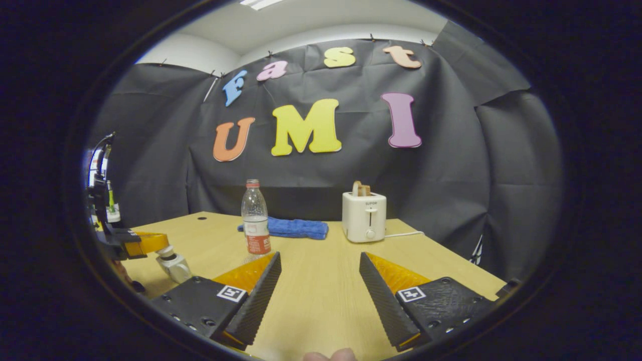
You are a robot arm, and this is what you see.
Could you figure out which of the spot at <316, 239> and the spot at <242, 128> is farther away? spot at <242, 128>
how far apart the spot at <252, 115> and the spot at <242, 128>
Use cm. 11.0
i need the depth for the spot at <252, 115>
Use cm. 87.4
From the spot at <368, 241>, how far is the spot at <365, 224>? Use cm. 7.9
